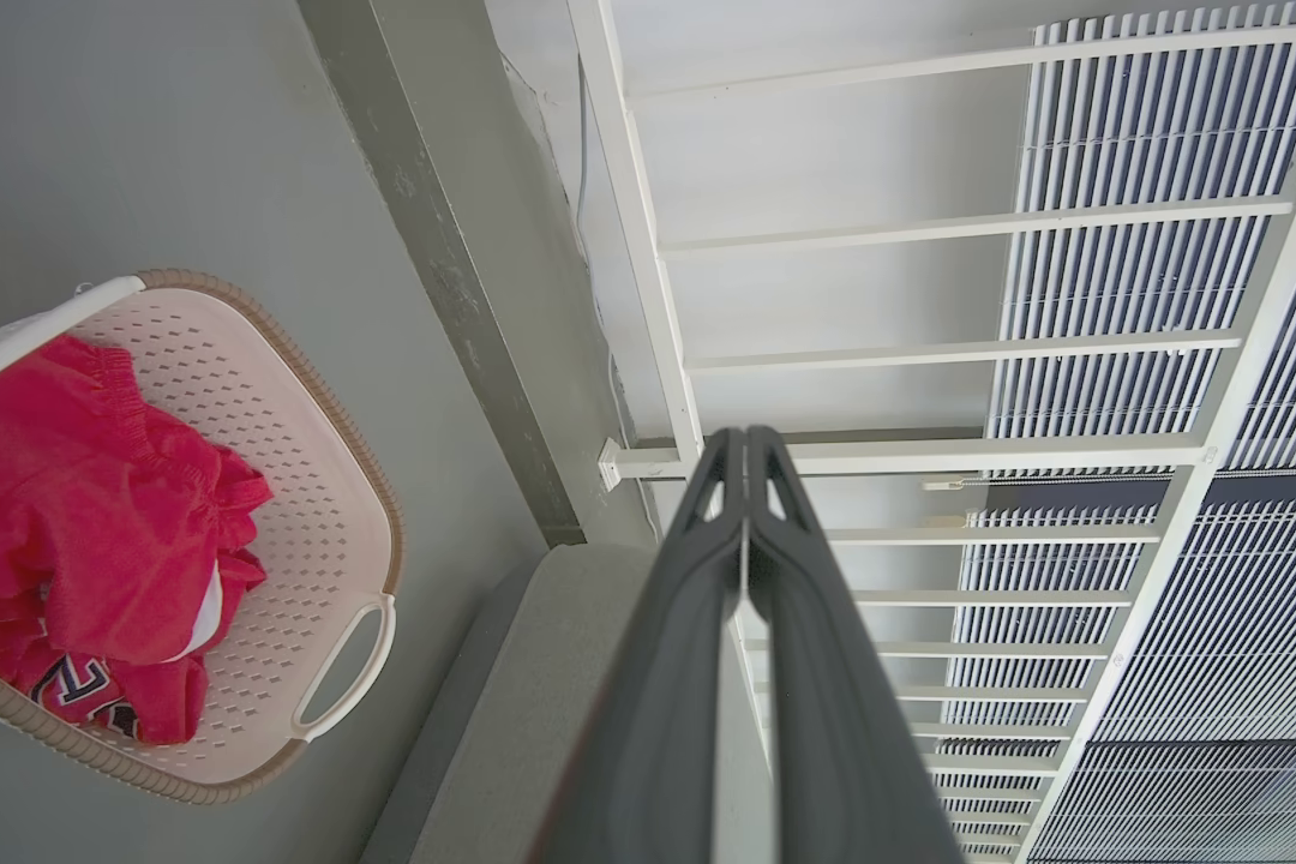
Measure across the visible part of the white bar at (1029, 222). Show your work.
True size ≈ 76.9 cm
Edges: (659, 249), (1291, 203)
Size in pixels = √((1291 - 659)² + (249 - 203)²) = 634 px
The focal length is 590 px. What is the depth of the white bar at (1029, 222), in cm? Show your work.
Depth = focal length · true size / size in pixels = 590 · 76.9 / 634 = 71.6 cm
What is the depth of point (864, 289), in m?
1.044
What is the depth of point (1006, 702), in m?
1.341
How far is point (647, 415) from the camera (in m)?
1.199
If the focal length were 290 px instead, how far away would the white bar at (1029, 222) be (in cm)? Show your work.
Depth = focal length · true size / size in pixels = 290 · 76.9 / 634 = 35.2 cm
